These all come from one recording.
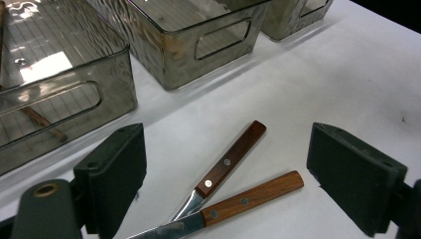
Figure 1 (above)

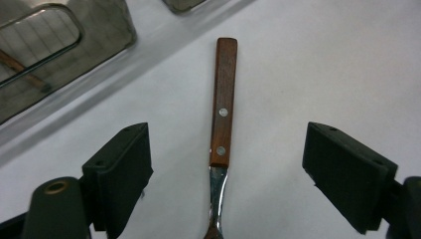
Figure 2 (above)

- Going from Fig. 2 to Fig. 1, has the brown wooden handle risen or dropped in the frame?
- Dropped.
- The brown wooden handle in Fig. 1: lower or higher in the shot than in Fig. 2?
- Lower.
